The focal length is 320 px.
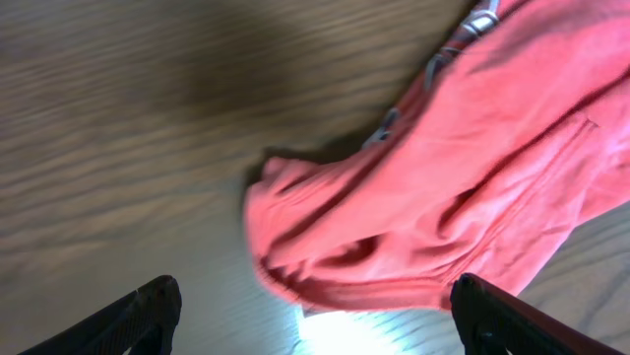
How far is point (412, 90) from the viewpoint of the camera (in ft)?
0.81

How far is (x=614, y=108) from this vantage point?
0.22 metres

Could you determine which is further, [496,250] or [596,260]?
[596,260]

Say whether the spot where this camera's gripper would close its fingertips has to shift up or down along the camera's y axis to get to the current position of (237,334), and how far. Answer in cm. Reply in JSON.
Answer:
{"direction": "down", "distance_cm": 8.1}

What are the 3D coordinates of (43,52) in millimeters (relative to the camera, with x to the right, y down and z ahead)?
(-194, -89, 225)

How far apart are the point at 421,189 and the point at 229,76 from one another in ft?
0.53

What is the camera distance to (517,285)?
0.25 m

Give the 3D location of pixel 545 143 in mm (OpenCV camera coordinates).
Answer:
(165, -25, 229)

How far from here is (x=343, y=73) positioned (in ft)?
0.81

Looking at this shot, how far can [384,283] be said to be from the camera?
0.790ft

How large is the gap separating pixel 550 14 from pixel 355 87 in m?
0.14

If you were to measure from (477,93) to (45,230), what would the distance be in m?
0.31

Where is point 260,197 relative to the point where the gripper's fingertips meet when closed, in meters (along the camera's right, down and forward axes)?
(-0.038, -0.020, 0.125)

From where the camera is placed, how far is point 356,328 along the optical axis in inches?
9.59

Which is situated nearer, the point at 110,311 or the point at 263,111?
the point at 110,311

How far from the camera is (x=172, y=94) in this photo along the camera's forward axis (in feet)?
0.77

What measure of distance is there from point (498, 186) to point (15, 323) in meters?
0.35

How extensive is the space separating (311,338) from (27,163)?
23.9cm

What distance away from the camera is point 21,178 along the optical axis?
22.0 cm

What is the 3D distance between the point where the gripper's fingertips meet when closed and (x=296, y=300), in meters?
0.14

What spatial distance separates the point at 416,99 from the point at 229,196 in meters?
0.16

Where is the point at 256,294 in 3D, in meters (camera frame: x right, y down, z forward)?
(-0.045, 0.086, 0.236)

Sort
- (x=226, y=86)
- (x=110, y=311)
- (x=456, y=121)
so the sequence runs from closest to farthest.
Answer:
(x=110, y=311) < (x=456, y=121) < (x=226, y=86)

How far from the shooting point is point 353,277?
0.24 m

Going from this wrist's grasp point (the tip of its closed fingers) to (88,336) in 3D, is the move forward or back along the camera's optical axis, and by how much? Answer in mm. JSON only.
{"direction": "back", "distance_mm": 36}

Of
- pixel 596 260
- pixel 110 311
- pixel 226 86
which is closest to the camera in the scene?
pixel 110 311

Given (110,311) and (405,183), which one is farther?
(405,183)
